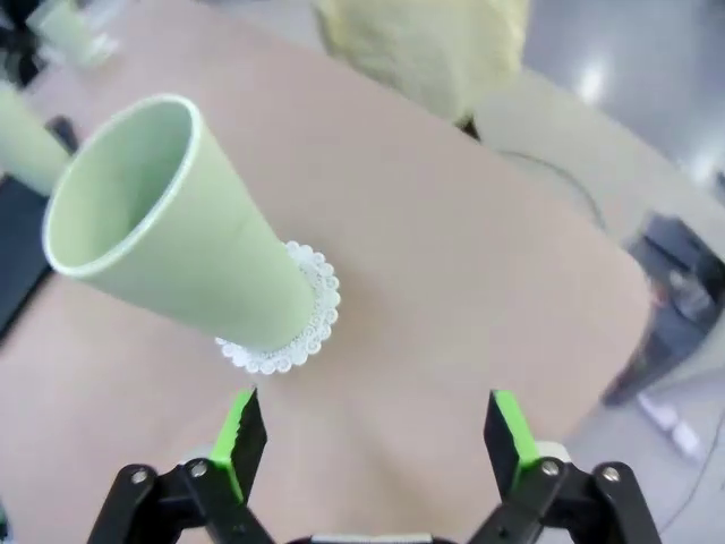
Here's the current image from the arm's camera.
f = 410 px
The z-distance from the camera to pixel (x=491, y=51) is 0.550 m.
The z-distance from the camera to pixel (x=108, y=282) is 0.131 m.
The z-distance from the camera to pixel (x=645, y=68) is 1.360 m.
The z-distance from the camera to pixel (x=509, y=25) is 0.507 m.
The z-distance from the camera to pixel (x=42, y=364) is 0.324 m.
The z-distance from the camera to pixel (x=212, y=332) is 0.216 m.
